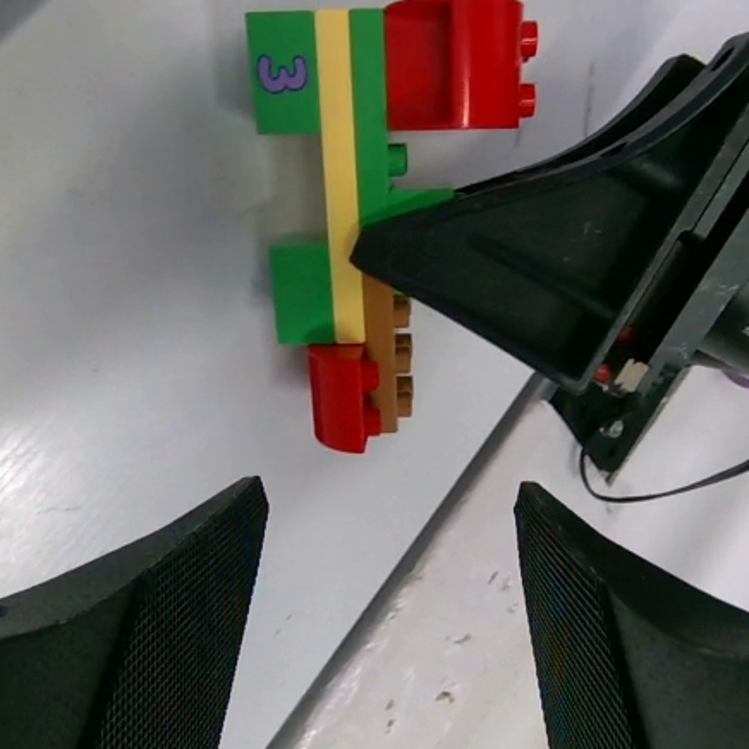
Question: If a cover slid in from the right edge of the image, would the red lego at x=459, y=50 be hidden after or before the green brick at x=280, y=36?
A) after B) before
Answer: B

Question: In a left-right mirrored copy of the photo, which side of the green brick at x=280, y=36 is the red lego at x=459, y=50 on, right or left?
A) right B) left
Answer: B

